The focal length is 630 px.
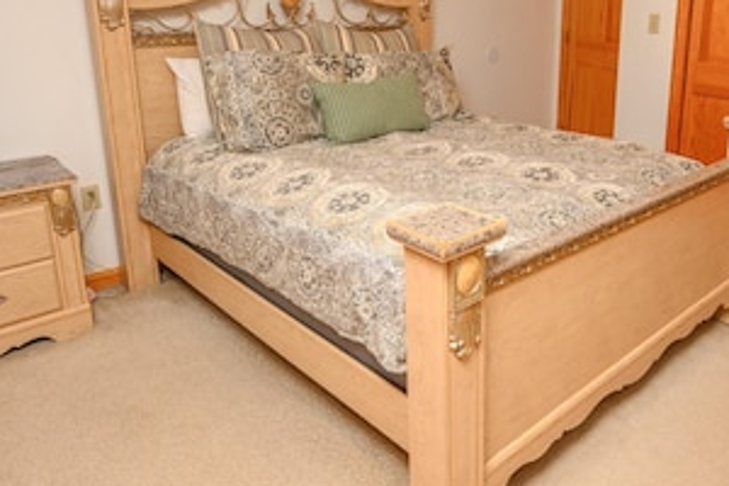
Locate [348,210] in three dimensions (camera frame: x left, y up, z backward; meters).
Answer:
(0.03, 0.11, -1.95)

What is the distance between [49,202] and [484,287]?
6.12ft

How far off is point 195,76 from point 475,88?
6.31ft

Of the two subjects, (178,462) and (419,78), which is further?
(419,78)

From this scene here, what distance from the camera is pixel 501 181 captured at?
211 cm

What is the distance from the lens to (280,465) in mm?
2071

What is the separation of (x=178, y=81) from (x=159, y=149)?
312 millimetres

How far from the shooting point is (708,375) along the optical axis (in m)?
2.19

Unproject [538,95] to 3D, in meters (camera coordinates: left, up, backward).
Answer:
(-1.34, 1.13, -4.54)

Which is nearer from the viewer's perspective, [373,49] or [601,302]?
[601,302]

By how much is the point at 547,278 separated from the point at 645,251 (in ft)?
1.65

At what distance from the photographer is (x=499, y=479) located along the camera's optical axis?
1658 mm

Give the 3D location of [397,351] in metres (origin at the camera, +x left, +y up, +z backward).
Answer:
(-0.10, -0.25, -1.60)

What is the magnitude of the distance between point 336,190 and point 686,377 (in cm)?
143

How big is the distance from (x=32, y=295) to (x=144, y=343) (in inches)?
16.8

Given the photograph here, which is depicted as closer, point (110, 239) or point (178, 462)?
point (178, 462)

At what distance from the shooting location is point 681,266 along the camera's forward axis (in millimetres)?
2037

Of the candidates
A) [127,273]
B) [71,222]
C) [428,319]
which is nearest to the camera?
[428,319]

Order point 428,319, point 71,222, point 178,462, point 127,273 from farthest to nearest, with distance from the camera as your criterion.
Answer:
point 127,273 → point 71,222 → point 178,462 → point 428,319

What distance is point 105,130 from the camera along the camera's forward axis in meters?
3.00

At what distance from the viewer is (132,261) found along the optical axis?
3105mm

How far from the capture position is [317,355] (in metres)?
2.06

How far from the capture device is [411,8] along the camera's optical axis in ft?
11.5
